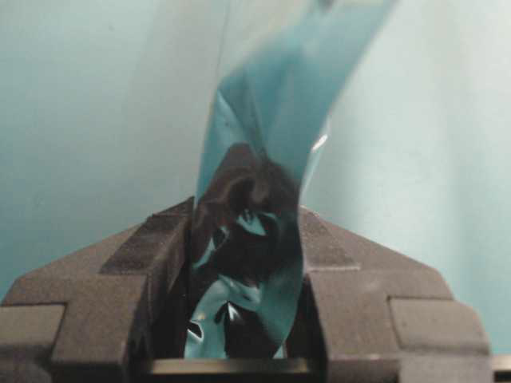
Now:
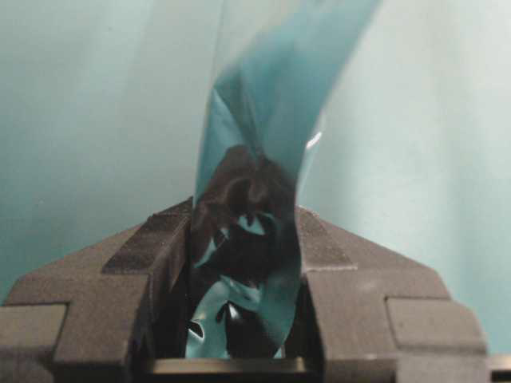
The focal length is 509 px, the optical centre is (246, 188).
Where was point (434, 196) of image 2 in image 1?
[436, 197]
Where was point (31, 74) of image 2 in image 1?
[31, 73]
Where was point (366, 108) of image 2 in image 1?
[367, 108]
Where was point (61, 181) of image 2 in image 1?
[61, 180]
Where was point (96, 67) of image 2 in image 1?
[96, 66]
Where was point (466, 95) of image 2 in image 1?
[467, 96]
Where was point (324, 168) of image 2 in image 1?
[326, 168]
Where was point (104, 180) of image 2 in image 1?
[105, 180]
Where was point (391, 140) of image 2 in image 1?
[392, 141]
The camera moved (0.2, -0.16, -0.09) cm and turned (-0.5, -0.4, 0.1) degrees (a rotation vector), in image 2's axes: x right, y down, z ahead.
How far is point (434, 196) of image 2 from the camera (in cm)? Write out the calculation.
Same point in image 1: (436, 197)
Lens distortion: small
Corrected for the turn = (436, 197) rotated by (0.5, 0.4, -0.1) degrees = (440, 192)
Parallax in x = 440 − 434 = 6 px, too small to triangulate
Estimated depth ≈ 20.3 cm
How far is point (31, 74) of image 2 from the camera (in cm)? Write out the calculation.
Same point in image 1: (31, 73)
Lens distortion: small
Corrected for the turn = (31, 73) rotated by (0.5, 0.4, -0.1) degrees = (35, 69)
Parallax in y = 69 − 74 = -5 px, too small to triangulate
Estimated depth ≈ 20.2 cm
